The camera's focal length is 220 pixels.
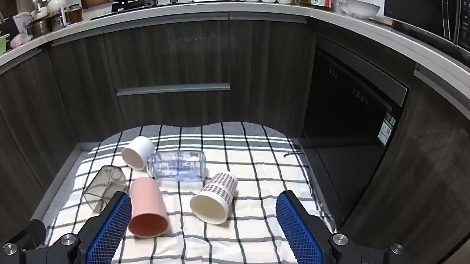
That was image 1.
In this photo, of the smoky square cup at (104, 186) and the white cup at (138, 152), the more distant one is the white cup.
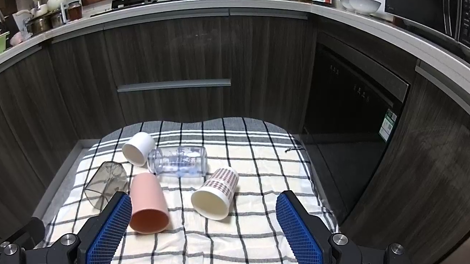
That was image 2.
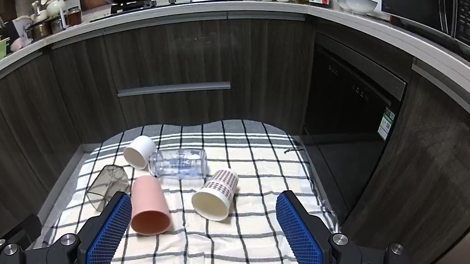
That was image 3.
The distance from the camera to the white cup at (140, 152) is 50.3 centimetres.
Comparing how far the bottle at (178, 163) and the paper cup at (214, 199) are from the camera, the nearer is the paper cup.
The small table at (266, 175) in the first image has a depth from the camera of 49.0 centimetres.
